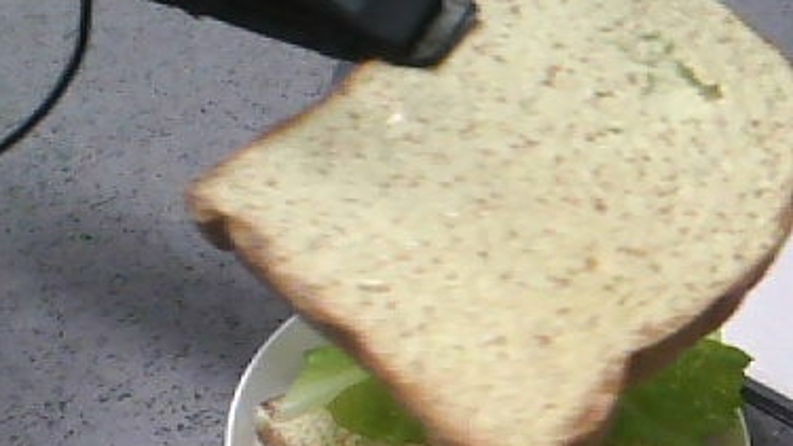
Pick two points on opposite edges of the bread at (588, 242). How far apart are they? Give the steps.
Actual size ≈ 9.6 cm
Endpoints: (423, 70), (686, 345)
Size in pixels = √((686 - 423)² + (345 - 70)²) = 381 px
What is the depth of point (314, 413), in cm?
36.2
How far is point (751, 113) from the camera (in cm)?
25.5
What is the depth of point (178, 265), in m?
0.452
